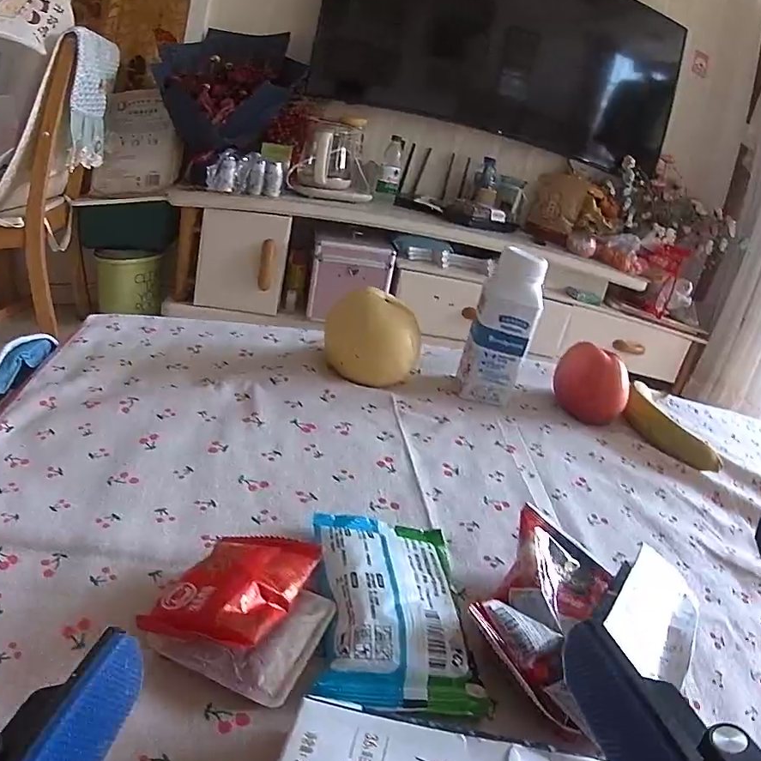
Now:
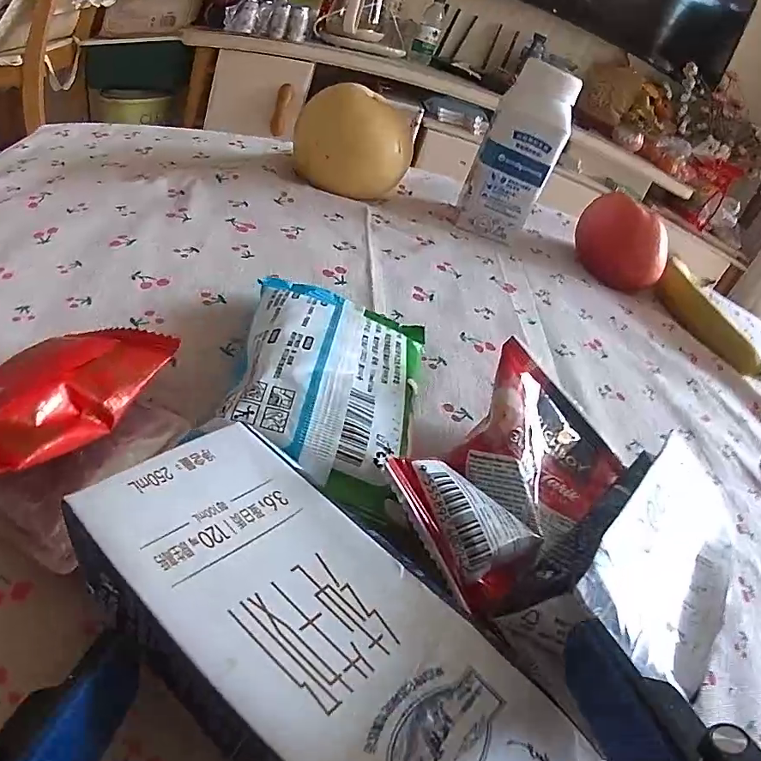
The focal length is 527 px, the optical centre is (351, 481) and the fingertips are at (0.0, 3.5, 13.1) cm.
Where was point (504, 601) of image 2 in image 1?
[548, 678]
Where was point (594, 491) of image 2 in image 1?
[593, 598]
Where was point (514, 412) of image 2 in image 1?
[535, 558]
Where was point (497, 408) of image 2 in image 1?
[524, 559]
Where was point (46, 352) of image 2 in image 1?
[227, 556]
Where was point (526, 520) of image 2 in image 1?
[552, 627]
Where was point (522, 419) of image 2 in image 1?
[540, 562]
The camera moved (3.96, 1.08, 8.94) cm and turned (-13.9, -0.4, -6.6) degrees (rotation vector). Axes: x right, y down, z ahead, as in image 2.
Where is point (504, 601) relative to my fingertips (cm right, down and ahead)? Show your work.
Same point in image 1: (548, 678)
Lens distortion: too large to triangulate
Depth ~ 13.0 cm
Right of the camera ~ 3.9 cm
Down from the camera ~ 3.1 cm
From the fingertips = (right, down, depth) - fingertips = (3.9, 3.1, 13.0) - (0.0, 3.5, 13.1) = (3.9, -0.4, -0.1) cm
Is that point where the fingertips would close? maybe
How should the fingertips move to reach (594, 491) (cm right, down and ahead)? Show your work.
Same point in image 1: (593, 598)
Lens distortion: too large to triangulate
Depth ~ 17.9 cm
Right of the camera ~ 8.9 cm
Down from the camera ~ 0.3 cm
From the fingertips = (right, down, depth) - fingertips = (8.9, 0.3, 17.9) - (0.0, 3.5, 13.1) = (8.9, -3.2, 4.8) cm
Is that point where the fingertips would close? no
